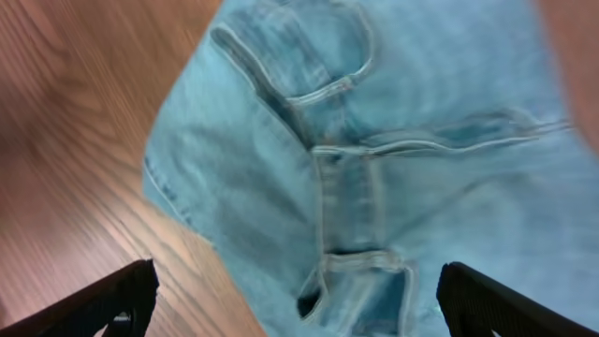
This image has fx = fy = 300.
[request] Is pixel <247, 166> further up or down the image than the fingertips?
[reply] up
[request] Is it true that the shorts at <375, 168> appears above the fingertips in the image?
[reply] yep
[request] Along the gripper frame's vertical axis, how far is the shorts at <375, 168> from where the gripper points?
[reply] 4.4 cm down
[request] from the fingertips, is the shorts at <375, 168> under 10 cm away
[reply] nope
